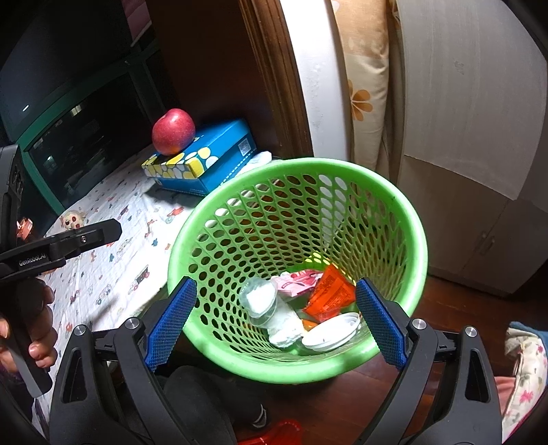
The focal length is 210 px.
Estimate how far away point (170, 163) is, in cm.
32.8
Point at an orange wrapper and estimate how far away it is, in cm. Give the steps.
Location: (331, 291)
Edges: (305, 313), (347, 278)
Apparent span = √((347 - 305)² + (313 - 278)²) = 55 px
Real span ≈ 8.7 cm
Depth = focal length × real span / apparent span = 210 × 8.7 / 55 = 33.2 cm
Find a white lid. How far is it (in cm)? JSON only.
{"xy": [331, 330], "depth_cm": 28.7}
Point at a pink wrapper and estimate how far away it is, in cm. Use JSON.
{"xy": [301, 279], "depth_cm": 35.7}
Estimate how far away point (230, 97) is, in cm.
35.2
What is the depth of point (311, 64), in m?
0.38
